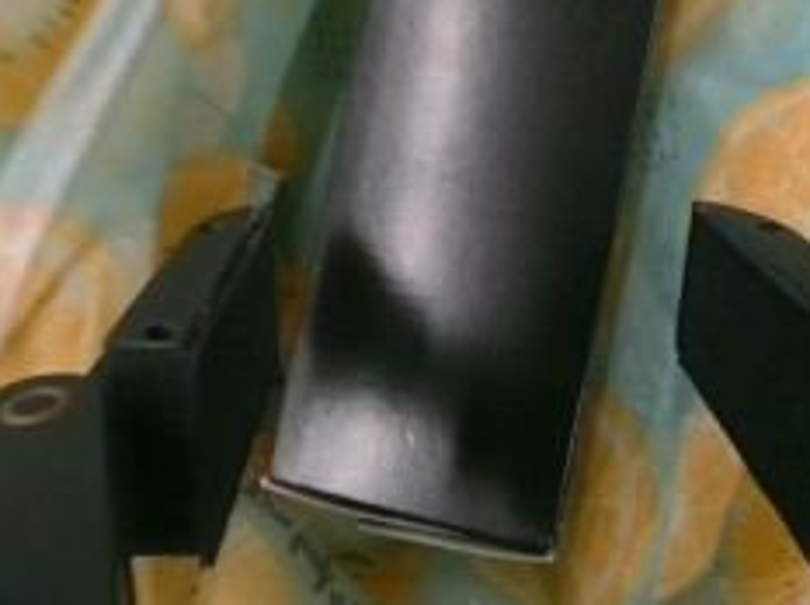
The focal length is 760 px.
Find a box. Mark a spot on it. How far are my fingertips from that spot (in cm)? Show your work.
Where the fingertips would meet: at (464, 266), depth ≈ 11.4 cm
Box: at (481, 147), depth ≈ 10.7 cm
Ahead = object depth - fingertip depth = 10.7 - 11.4 = -0.7 cm
Right of the fingertips ≈ 0.2 cm
Down from the fingertips ≈ -1.7 cm
Distance = sqrt(ahead^2 + right^2 + down^2) = sqrt((-0.7)^2 + 0.2^2 + (-1.7)^2) = 1.8 cm
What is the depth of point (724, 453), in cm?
13.3
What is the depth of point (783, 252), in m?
0.083
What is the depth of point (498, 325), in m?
0.103
